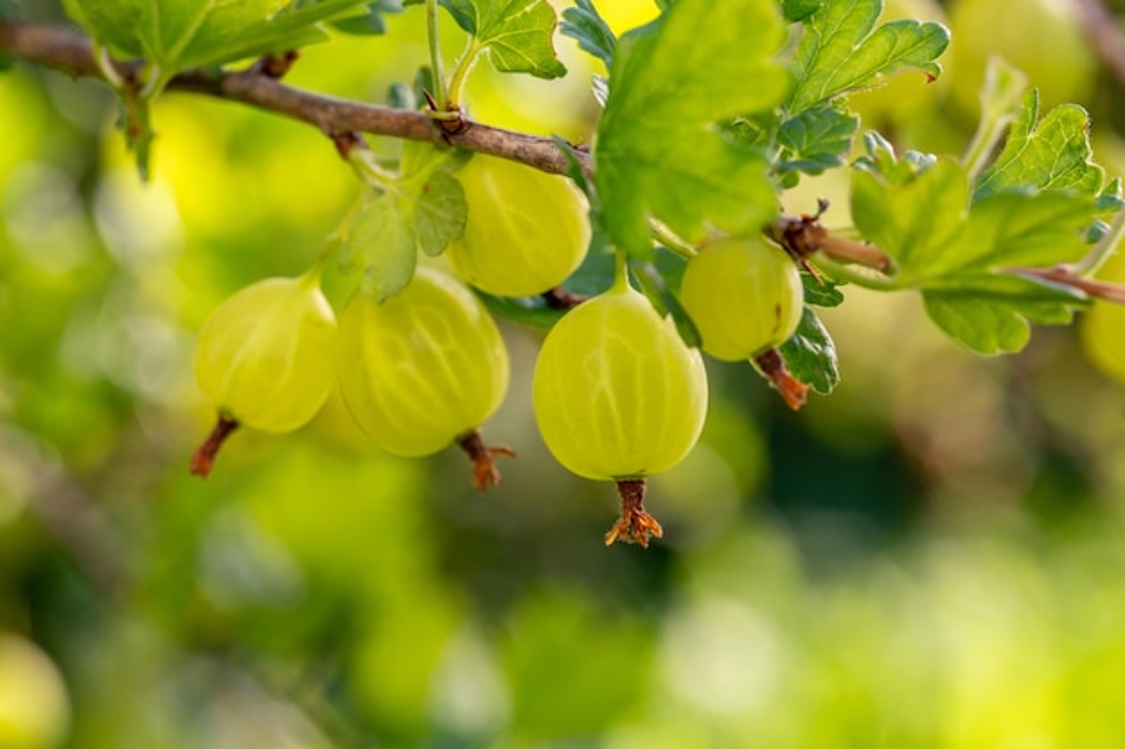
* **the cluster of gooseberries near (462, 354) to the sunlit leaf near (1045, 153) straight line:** 64 mm.
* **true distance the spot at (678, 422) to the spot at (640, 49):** 38 mm.
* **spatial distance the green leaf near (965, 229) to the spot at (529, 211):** 46 mm.
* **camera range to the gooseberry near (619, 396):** 199 mm.
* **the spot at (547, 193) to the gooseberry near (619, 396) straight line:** 25 mm.
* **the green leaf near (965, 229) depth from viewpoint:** 183 mm.
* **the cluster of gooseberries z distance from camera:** 216 mm.
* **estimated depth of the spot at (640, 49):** 189 mm.
